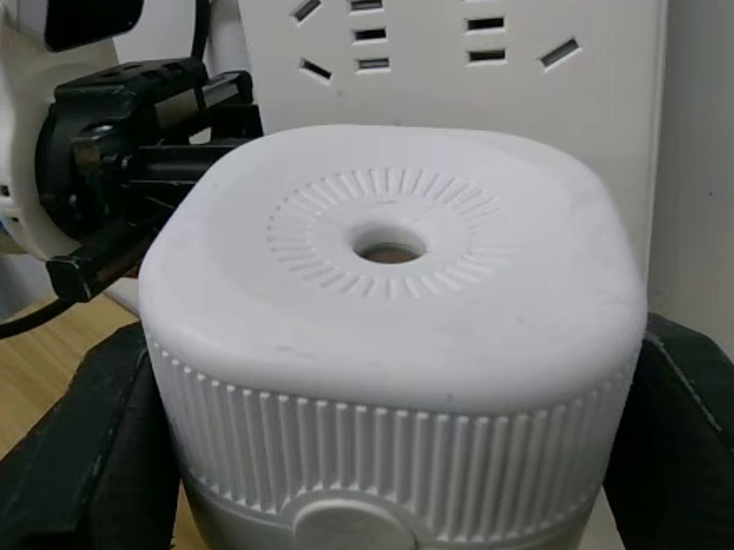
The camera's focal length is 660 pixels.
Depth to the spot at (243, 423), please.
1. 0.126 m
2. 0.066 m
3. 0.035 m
2
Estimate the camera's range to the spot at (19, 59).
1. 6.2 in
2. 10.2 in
1
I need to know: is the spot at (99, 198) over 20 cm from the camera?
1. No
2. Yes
1
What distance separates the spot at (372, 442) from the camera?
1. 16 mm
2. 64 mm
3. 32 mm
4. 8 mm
2
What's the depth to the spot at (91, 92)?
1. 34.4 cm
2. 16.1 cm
2
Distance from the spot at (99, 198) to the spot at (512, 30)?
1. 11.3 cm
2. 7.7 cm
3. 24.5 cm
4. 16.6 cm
1
